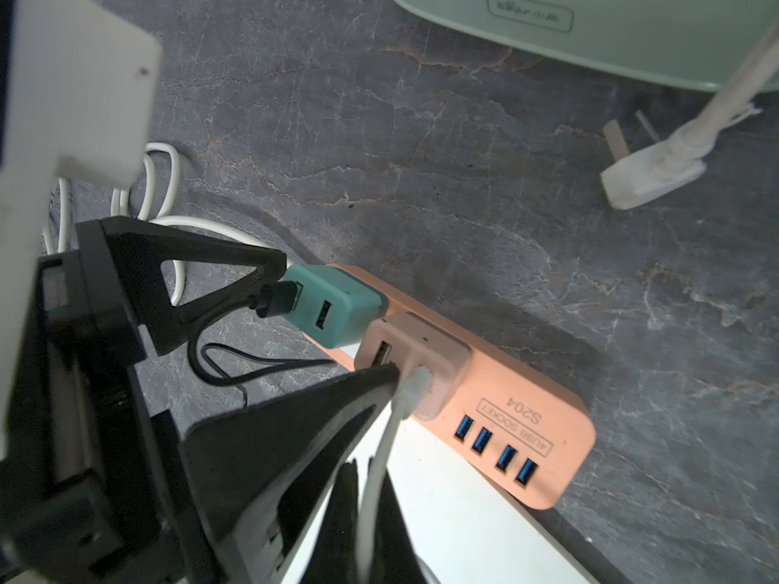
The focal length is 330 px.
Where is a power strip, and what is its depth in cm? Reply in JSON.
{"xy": [515, 422], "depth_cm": 15.3}
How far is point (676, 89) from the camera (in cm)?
15.1
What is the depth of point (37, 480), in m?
0.063
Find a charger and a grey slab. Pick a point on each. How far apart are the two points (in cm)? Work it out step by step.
Charger: pixel (405, 341), depth: about 13.2 cm
Grey slab: pixel (405, 149), depth: about 21.1 cm
Gap across the image: about 10.5 cm
Depth gap = 21.1 - 13.2 = 7.9 cm
Straight-line distance = sqrt(gap across the image^2 + depth gap^2) = sqrt(10.5^2 + 7.9^2) = 13.1 cm
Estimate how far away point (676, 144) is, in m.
0.108
